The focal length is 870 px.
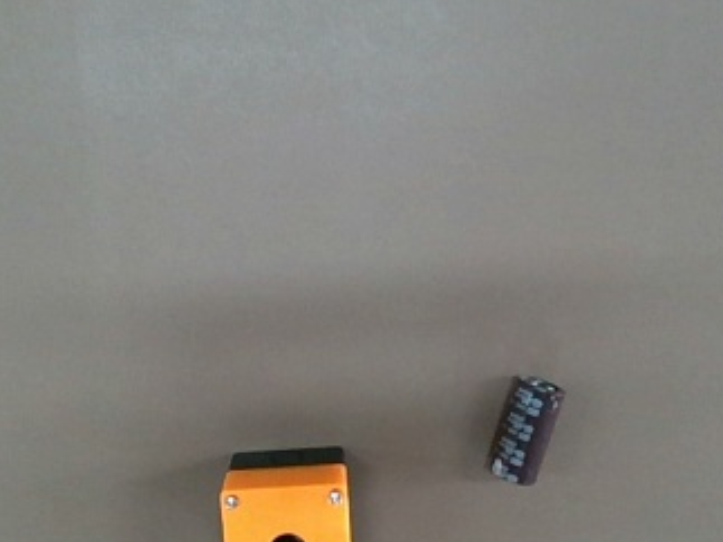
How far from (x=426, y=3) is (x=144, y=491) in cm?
34.0

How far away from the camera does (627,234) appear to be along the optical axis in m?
0.527

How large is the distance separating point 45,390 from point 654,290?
0.378 m

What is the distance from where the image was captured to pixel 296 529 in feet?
1.578

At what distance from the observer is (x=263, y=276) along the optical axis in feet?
1.705

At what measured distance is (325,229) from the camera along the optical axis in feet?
1.698

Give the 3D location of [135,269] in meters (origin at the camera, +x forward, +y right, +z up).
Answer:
(0.516, -0.135, 0.000)

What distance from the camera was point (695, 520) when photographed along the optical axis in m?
0.558

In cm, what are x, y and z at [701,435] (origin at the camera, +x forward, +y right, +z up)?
(54.9, 21.7, -10.5)

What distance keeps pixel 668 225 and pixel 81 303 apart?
1.168ft

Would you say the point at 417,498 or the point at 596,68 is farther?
the point at 417,498

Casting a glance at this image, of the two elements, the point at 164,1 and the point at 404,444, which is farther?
the point at 404,444

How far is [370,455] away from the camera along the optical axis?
54.0 centimetres

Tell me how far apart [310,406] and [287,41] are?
217 mm

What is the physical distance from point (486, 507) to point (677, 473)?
0.124 metres

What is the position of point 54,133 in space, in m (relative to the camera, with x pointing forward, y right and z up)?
(0.502, -0.177, 0.079)

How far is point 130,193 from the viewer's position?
1.669 ft

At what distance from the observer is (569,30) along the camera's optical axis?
0.507 meters

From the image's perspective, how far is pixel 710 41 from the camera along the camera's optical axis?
51.2cm

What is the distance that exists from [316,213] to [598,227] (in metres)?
0.169
